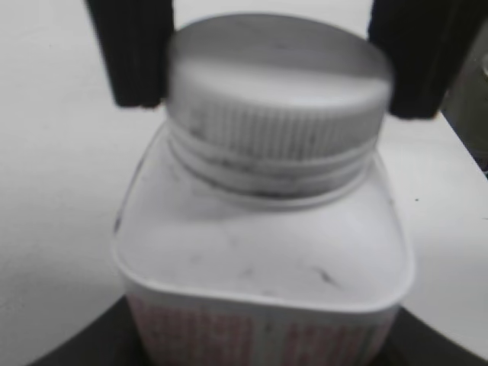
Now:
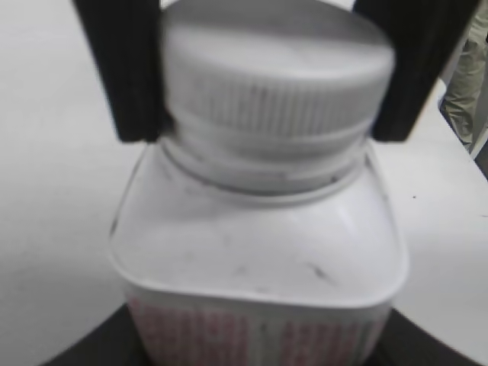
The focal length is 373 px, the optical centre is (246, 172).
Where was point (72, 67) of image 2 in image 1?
[74, 68]
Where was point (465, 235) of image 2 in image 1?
[469, 236]
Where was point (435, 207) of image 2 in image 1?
[438, 209]
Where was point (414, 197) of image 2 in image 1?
[417, 199]
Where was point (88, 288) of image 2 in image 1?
[90, 290]
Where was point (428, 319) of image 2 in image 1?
[433, 321]
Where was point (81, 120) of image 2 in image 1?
[83, 121]
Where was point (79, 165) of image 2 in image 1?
[81, 166]
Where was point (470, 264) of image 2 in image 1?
[474, 265]
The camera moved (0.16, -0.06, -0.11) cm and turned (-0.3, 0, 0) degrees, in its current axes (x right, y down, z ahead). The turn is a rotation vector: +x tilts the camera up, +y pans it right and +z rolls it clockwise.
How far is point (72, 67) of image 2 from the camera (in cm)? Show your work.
Match in image 1: (74, 68)
Lens distortion: small
Corrected for the turn = (74, 68) rotated by (0.3, 0, 0) degrees = (74, 66)
Shift in x = 74 - 72 = 2 px, too small to triangulate
Depth: about 24.1 cm
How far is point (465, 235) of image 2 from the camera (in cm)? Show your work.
Match in image 1: (469, 236)
Lens distortion: small
Corrected for the turn = (469, 236) rotated by (0.3, 0, 0) degrees = (469, 234)
Shift in x = 469 - 465 = 4 px, too small to triangulate
Depth: about 20.4 cm
